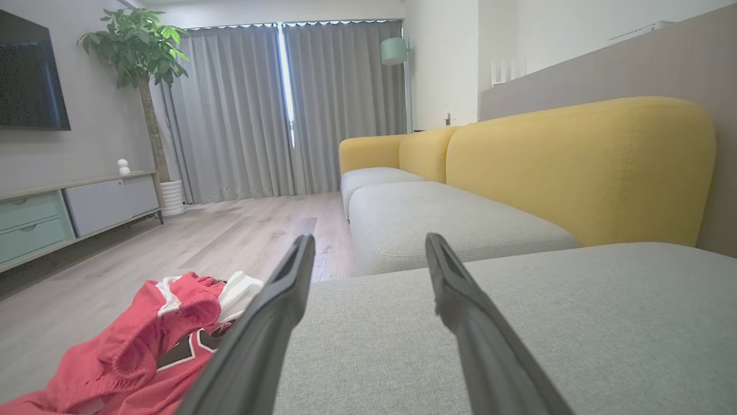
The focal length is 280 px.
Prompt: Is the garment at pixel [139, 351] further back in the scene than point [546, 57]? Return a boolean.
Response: false

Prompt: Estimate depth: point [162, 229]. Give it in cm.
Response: about 242.6 cm

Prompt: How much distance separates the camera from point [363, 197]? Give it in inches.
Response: about 54.3 in

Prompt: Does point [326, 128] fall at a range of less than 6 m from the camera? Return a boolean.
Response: true

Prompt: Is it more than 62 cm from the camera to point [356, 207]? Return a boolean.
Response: true

